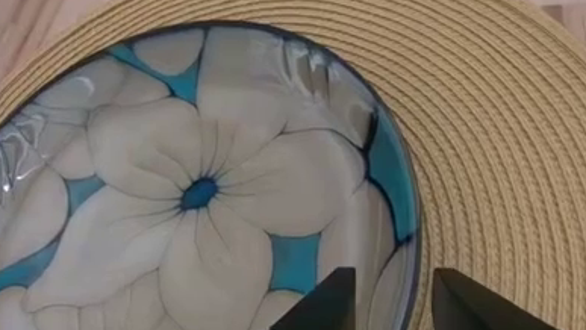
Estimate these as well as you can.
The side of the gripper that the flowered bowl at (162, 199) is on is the left.
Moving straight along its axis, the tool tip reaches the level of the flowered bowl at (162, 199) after 11 centimetres.
